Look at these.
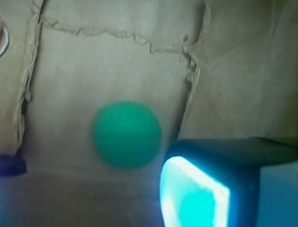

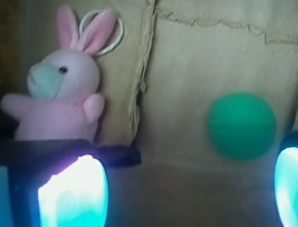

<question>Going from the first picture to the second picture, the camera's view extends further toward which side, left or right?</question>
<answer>Left</answer>
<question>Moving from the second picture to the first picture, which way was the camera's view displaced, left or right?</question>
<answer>Right</answer>
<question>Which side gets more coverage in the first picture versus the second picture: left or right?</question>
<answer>Right</answer>
